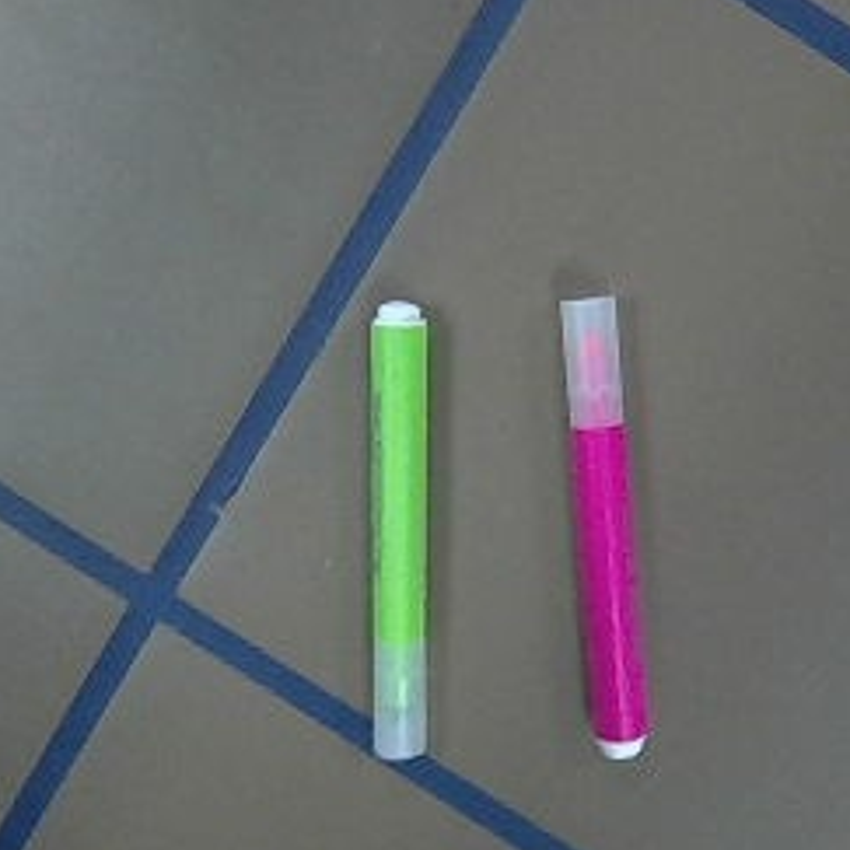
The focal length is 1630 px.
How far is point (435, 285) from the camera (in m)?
0.462
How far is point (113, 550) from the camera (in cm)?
49.2
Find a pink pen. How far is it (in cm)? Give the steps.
Pixel: (592, 320)
Edges: (585, 300), (622, 757)
Apparent size = √((622 − 585)² + (757 − 300)²) = 458 px
Real size ≈ 13.1 cm
Depth = focal length × real size / apparent size = 1630 × 13.1 / 458 = 46.6 cm
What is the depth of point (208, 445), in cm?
48.1
